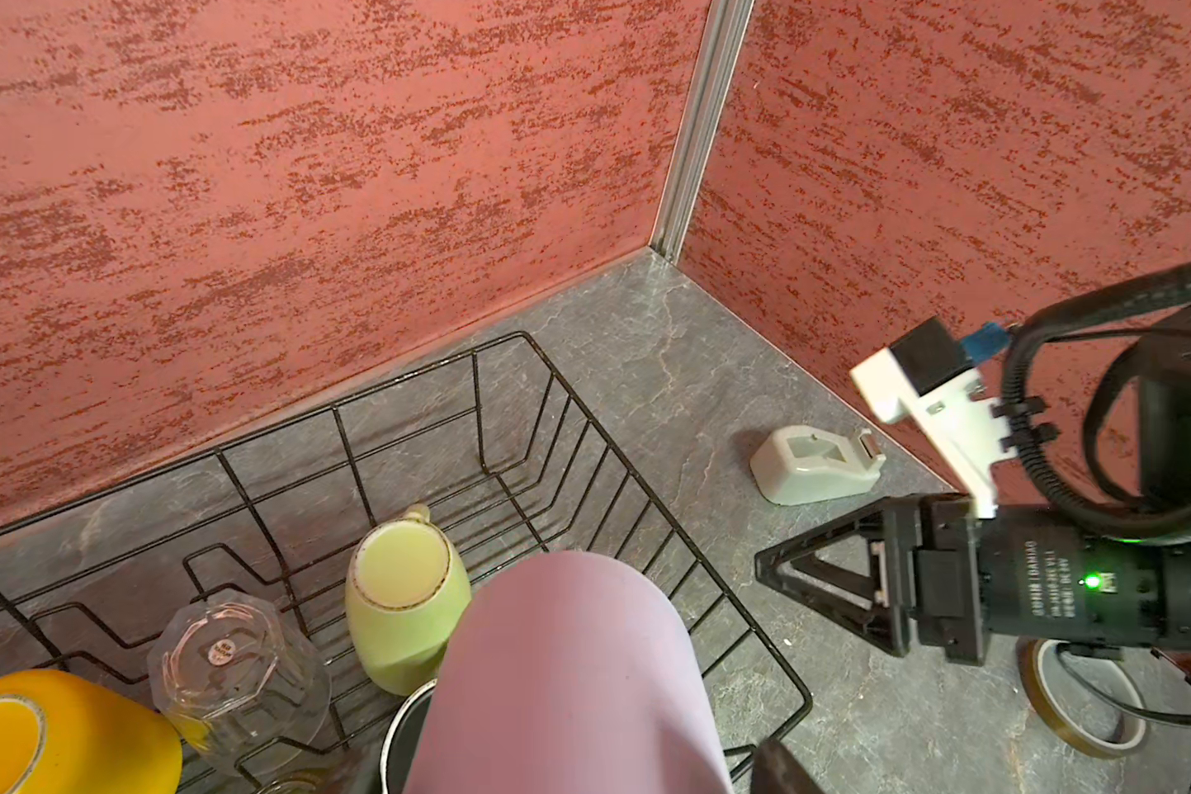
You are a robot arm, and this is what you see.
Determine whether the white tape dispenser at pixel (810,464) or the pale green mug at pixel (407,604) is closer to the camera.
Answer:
The pale green mug.
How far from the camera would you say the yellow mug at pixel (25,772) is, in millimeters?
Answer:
249 mm.
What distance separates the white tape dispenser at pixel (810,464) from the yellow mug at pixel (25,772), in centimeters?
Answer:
55.7 cm.
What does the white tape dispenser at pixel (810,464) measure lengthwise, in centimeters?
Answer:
12.8 cm.
